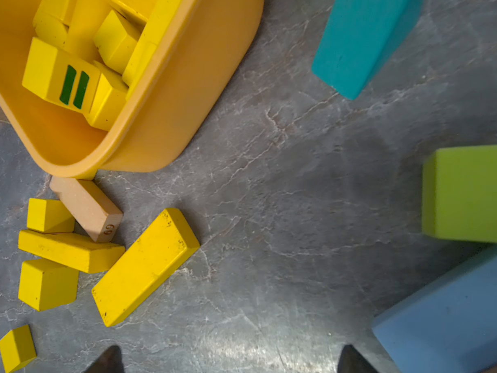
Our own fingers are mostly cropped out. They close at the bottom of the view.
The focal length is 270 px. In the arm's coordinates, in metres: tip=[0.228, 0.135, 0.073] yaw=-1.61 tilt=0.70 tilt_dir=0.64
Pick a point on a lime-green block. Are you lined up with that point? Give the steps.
Lime-green block: at (487, 197)
Where the gripper would land if lowered vertically: (282, 314)
Offset right in the picture ~ 0.078 m
Offset up in the picture ~ 0.053 m
Picture right, in the arm's axes = (cos(yaw), sin(yaw)) = (cos(-1.61), sin(-1.61)) = (-0.039, -0.999)
Picture up, in the arm's axes = (-sin(yaw), cos(yaw)) = (0.999, -0.039)
Move = offset right * picture right + offset up * picture up = 0.078 * (-0.039, -0.999) + 0.053 * (0.999, -0.039) = (0.050, -0.080) m
New position = tip + move = (0.228, 0.135) + (0.050, -0.080) = (0.278, 0.055) m
Length of the move = sqrt(0.050**2 + (-0.080)**2) = 0.094 m
Lined up (within 0.02 m)? 0.094 >= 0.02, so no
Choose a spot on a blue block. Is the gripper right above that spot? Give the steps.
Blue block: at (495, 306)
Where the gripper would land if lowered vertically: (282, 314)
Offset right in the picture ~ 0.083 m
Offset up in the picture ~ 0.018 m
Picture right, in the arm's axes = (cos(yaw), sin(yaw)) = (cos(-1.61), sin(-1.61)) = (-0.039, -0.999)
Picture up, in the arm's axes = (-sin(yaw), cos(yaw)) = (0.999, -0.039)
Move = offset right * picture right + offset up * picture up = 0.083 * (-0.039, -0.999) + 0.018 * (0.999, -0.039) = (0.015, -0.084) m
New position = tip + move = (0.228, 0.135) + (0.015, -0.084) = (0.243, 0.051) m
Length of the move = sqrt(0.015**2 + (-0.084)**2) = 0.085 m
Lined up (within 0.02 m)? 0.085 >= 0.02, so no
